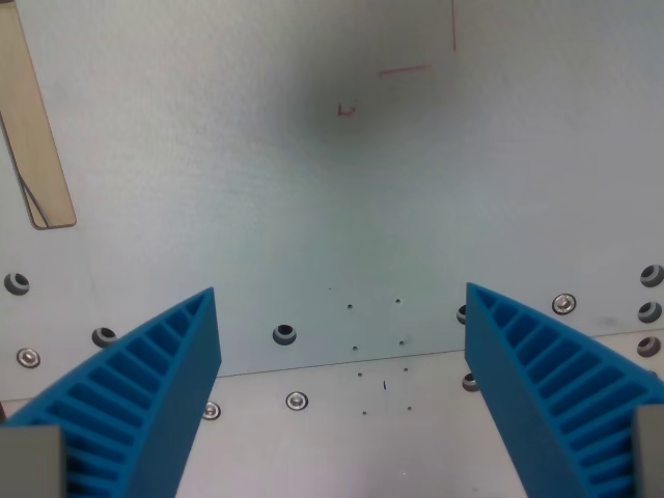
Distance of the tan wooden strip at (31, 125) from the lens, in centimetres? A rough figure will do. About 42 centimetres
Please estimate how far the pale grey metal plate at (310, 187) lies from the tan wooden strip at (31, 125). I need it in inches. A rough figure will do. About 7 inches
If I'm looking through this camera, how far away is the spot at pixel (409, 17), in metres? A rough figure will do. About 0.39 metres
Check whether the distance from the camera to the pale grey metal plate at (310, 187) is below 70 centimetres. Yes
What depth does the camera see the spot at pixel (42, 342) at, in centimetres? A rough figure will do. About 48 centimetres
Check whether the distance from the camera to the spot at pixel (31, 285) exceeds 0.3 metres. Yes
